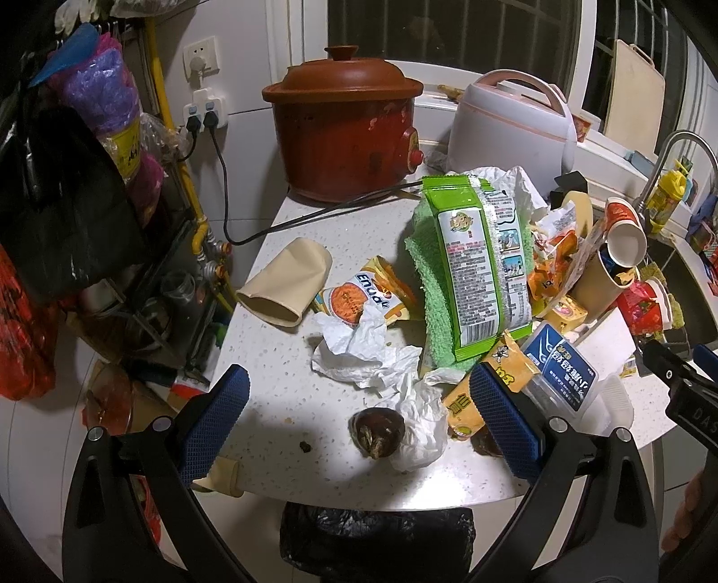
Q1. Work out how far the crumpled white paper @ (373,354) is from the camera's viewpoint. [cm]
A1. Approximately 18.8 centimeters.

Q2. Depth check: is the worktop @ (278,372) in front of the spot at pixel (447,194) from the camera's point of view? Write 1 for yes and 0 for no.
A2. 0

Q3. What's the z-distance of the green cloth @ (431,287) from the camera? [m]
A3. 0.217 meters.

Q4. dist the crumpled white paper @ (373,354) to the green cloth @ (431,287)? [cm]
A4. 7.4 centimeters or so.

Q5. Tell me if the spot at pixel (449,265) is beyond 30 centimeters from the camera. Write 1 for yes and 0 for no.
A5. 0

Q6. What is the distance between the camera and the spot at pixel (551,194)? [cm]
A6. Around 28.2 centimeters.

